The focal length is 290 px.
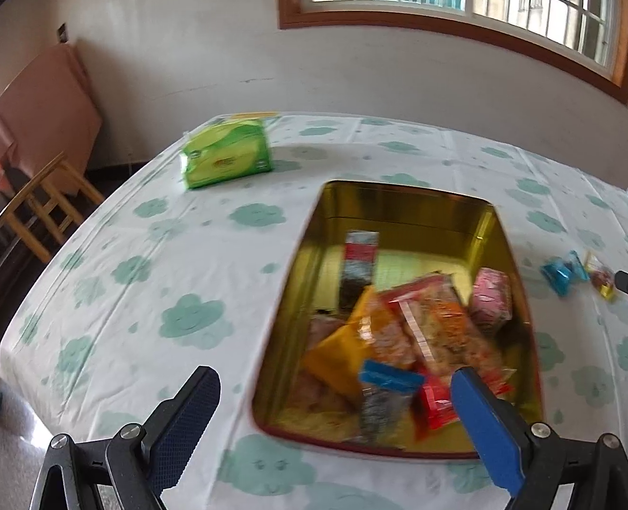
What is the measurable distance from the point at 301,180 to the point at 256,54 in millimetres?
1116

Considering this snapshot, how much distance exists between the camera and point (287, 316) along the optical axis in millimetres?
203

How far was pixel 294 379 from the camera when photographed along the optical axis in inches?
7.26

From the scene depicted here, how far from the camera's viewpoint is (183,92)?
4.322 ft

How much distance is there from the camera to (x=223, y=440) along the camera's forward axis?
16.7cm

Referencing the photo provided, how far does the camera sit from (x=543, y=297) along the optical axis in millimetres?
226

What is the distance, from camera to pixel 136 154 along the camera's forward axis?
1.711 metres

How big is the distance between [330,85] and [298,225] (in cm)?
106.3

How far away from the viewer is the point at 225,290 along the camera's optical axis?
264 mm

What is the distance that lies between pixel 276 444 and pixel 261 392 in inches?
1.91

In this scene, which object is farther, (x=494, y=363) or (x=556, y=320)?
(x=556, y=320)

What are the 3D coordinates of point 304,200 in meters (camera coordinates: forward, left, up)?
(0.355, 0.013, 0.067)

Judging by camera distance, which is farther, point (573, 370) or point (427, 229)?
point (427, 229)

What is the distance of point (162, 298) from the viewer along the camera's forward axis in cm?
26.3

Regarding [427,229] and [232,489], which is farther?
[427,229]

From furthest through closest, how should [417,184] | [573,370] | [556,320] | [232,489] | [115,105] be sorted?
[115,105], [417,184], [556,320], [573,370], [232,489]

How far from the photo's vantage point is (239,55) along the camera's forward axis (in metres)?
1.114

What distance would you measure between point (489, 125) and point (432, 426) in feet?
4.082

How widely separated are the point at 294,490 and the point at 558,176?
631mm

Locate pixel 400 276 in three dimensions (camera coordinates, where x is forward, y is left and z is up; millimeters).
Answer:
(260, -79, -19)

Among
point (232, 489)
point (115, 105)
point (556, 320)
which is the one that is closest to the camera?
point (232, 489)

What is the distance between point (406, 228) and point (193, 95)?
1.526m

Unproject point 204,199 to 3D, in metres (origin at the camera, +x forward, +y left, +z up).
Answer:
(0.381, 0.151, 0.079)
